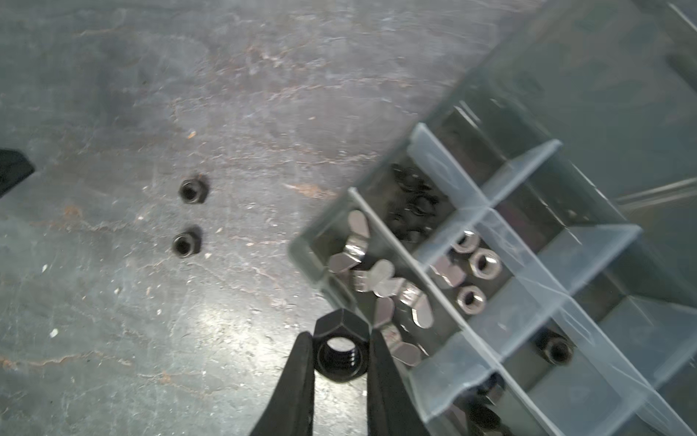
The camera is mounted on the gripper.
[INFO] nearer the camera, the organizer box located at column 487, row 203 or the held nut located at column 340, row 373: The held nut
